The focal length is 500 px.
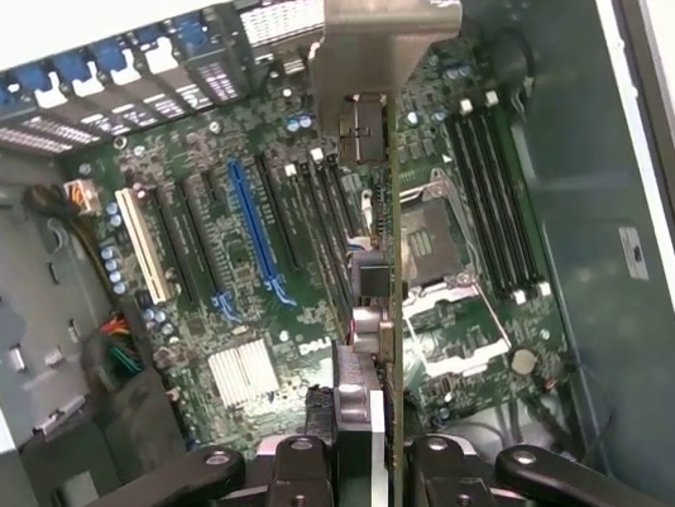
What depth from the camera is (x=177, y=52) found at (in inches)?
10.14

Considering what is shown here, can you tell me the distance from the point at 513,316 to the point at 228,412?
234mm

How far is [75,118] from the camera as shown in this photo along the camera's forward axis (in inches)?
11.52

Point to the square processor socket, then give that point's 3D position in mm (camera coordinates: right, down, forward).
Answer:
(432, 243), at (73, -8, 379)

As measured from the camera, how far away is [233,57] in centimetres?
29.2

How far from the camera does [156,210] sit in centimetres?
36.2

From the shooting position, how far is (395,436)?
4.45 inches

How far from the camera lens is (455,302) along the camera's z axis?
0.38 metres

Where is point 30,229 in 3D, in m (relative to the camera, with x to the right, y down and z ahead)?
(-0.189, -0.015, 0.304)

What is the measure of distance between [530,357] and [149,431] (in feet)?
0.92

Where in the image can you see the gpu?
(378, 274)

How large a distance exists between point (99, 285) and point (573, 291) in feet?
1.14

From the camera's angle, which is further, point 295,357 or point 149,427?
point 295,357

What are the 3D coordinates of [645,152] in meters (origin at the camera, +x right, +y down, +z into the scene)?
(0.146, -0.048, 0.234)

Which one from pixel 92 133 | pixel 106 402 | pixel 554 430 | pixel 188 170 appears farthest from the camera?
pixel 554 430

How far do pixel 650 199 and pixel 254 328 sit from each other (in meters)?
0.27

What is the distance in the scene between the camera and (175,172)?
0.37 meters

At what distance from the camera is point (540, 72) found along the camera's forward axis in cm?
31.1

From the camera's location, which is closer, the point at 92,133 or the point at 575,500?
the point at 575,500
